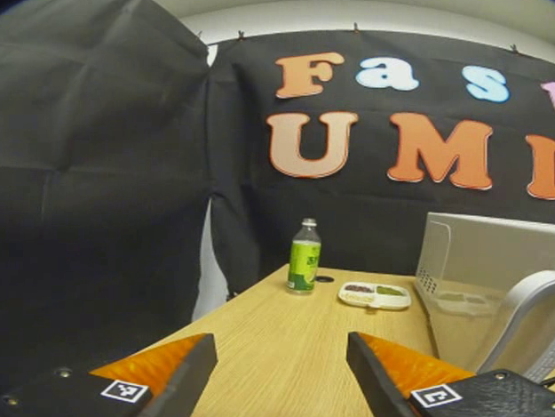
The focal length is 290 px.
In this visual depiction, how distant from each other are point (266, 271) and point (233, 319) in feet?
2.41

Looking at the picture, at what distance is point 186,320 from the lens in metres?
1.11

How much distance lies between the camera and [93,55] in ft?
2.09

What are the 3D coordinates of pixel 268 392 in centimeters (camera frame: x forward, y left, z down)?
(28.5, 1.2, 25.9)

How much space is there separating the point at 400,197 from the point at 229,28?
1472 millimetres

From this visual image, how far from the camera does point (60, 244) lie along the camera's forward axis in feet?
1.90

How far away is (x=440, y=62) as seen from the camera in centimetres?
94.5

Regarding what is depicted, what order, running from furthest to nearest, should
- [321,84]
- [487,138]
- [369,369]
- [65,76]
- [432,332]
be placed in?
1. [321,84]
2. [487,138]
3. [65,76]
4. [432,332]
5. [369,369]

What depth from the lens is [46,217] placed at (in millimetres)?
536

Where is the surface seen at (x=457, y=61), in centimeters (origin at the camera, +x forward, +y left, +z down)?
(91.9, -79.5, -76.3)

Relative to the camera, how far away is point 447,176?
90.3cm

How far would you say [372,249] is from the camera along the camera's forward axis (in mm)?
1005

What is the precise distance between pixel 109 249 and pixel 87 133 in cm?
39.2

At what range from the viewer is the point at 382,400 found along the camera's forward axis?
7.9cm

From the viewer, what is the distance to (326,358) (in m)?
0.38

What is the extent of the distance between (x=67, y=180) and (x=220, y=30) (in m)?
1.43

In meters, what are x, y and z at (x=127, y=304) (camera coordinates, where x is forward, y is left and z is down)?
(0.800, 0.502, 0.353)

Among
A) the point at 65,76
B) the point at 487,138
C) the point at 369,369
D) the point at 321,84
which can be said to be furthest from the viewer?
the point at 321,84

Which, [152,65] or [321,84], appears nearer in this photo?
[152,65]

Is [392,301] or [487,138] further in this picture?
[487,138]

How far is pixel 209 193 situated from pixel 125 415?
46.90 inches

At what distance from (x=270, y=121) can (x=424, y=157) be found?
642mm
